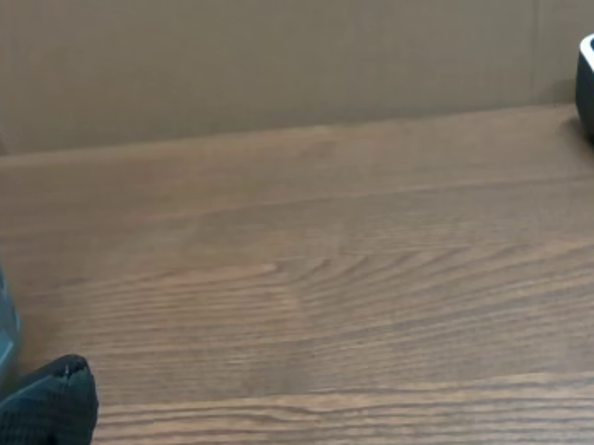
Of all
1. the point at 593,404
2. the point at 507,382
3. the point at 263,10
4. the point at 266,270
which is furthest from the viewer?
the point at 263,10

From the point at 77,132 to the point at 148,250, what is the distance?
13.01 inches

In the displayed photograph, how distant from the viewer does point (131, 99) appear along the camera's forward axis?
68.5 centimetres

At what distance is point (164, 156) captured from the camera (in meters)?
0.624

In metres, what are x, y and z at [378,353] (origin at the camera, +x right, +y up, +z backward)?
(0.050, -0.078, -0.326)

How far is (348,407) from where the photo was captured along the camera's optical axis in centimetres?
29.9

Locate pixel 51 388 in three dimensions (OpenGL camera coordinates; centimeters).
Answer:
(-3.6, -2.5, -8.7)

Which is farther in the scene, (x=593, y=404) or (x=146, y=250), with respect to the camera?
(x=146, y=250)

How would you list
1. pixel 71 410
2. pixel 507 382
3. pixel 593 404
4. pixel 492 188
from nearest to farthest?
pixel 71 410, pixel 593 404, pixel 507 382, pixel 492 188

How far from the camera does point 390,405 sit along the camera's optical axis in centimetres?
29.4

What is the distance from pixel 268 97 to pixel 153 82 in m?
0.140

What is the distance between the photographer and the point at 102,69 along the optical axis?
2.199 ft

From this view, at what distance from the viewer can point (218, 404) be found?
1.045 feet

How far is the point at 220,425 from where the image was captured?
30.6 cm

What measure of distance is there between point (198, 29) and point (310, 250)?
1.086 ft

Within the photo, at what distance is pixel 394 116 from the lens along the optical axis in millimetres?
630

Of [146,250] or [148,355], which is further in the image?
[146,250]

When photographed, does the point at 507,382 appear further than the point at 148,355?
No

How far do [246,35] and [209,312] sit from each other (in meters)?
0.352

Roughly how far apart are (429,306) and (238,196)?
23.4cm

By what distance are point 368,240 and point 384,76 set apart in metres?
0.260

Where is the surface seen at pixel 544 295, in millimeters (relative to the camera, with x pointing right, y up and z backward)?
(161, -48, -338)

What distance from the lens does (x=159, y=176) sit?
1.914 ft
